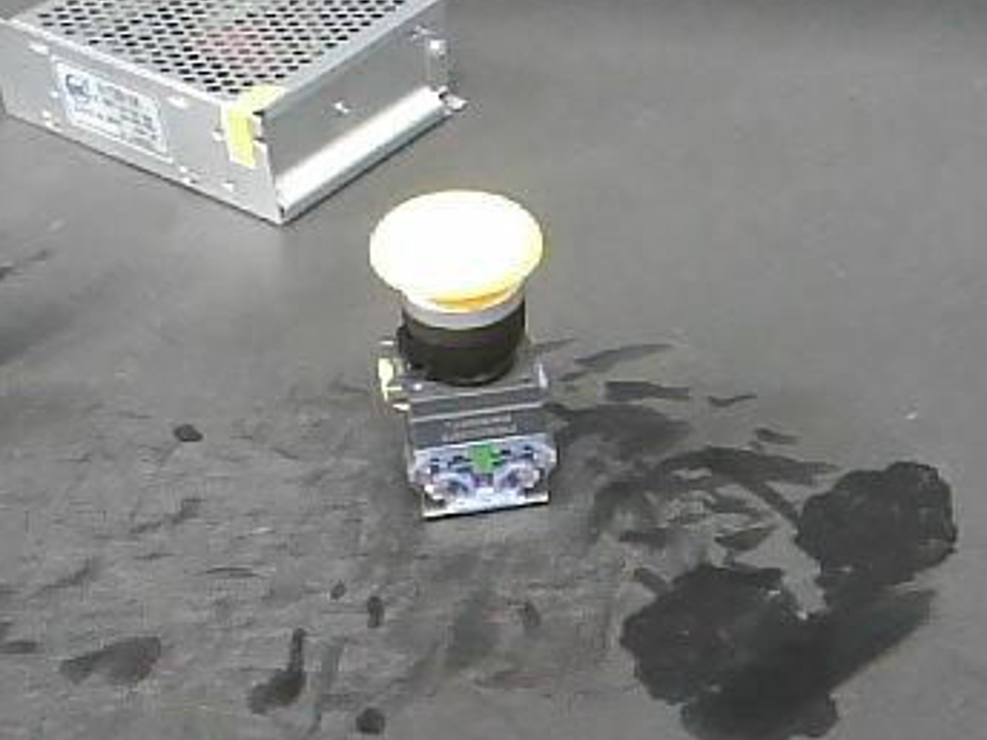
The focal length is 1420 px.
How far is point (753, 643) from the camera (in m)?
0.332
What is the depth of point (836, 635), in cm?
33.4
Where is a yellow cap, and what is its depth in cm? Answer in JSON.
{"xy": [454, 248], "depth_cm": 31.8}
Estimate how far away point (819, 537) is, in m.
0.357
